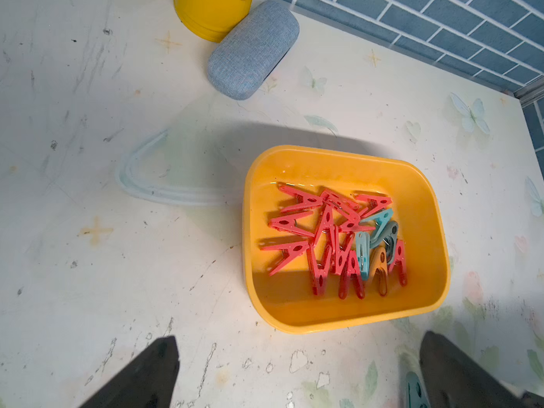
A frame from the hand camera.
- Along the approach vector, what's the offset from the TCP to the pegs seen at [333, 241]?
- About 0.195 meters.
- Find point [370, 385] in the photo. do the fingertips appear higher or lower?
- Higher.
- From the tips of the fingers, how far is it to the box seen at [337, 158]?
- About 0.234 meters.
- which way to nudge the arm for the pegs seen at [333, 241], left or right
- Right.
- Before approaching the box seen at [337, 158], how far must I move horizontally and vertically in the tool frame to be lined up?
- Right: 0.045 meters, down: 0.021 meters.
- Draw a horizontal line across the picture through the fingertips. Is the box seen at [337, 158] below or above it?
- Above.
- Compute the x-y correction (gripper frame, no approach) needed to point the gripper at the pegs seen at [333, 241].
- Right: 0.042 meters, down: 0.108 meters.
